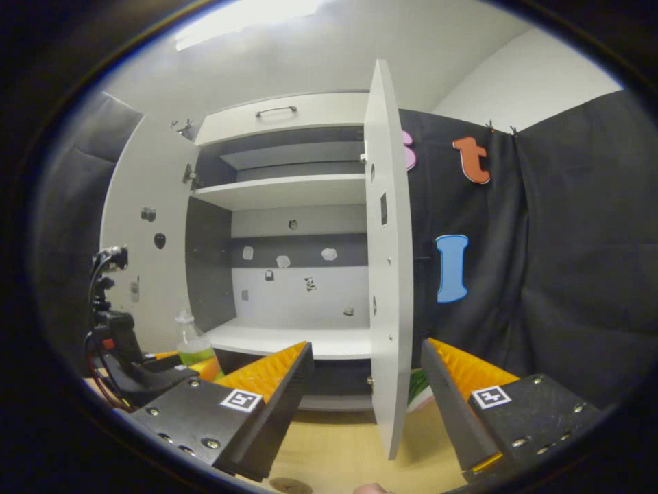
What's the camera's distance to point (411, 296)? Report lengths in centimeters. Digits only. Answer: 19
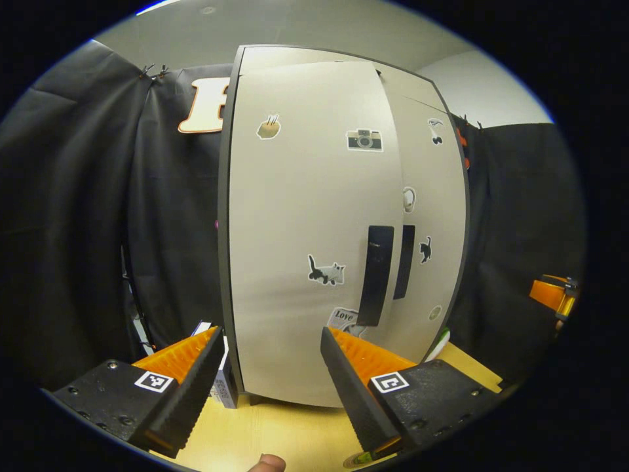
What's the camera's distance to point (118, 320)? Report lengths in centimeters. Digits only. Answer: 39
